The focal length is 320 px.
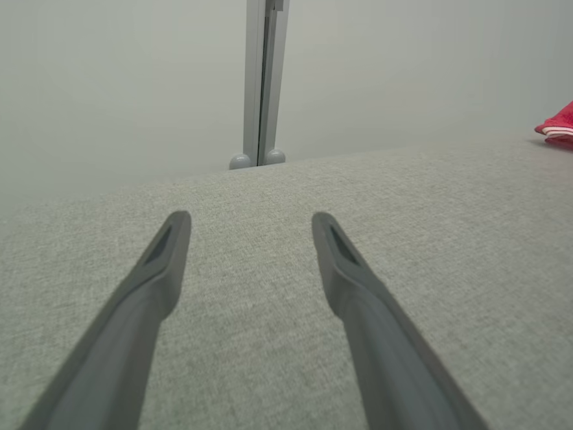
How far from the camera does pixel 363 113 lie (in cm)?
62.4

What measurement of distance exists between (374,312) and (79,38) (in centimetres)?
46.6

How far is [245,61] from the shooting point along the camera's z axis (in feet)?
1.541

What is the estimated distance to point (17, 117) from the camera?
374 millimetres

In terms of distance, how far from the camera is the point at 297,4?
0.456m

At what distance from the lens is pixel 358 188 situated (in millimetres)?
257

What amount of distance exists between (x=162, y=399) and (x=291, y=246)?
4.02 inches

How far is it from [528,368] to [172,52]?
47.6cm

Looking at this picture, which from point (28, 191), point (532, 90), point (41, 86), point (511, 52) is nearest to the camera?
point (41, 86)

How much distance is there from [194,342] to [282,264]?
6.2cm

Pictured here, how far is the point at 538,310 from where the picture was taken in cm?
15.9

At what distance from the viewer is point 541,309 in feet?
0.521

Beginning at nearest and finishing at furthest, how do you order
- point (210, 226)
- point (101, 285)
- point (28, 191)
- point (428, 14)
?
point (101, 285)
point (210, 226)
point (28, 191)
point (428, 14)

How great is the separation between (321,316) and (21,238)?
187mm

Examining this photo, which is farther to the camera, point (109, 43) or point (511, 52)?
point (511, 52)

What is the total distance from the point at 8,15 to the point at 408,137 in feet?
2.318

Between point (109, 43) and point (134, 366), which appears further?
point (109, 43)

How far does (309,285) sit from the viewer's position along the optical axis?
0.534 ft

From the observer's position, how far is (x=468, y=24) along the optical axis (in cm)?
60.6

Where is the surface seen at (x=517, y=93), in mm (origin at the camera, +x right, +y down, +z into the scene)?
(554, -293, 778)

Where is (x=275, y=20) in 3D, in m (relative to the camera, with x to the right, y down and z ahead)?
(-0.016, -0.290, 0.457)

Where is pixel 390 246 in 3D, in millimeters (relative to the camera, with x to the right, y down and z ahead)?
(61, 18, 195)

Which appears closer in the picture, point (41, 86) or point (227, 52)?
point (41, 86)
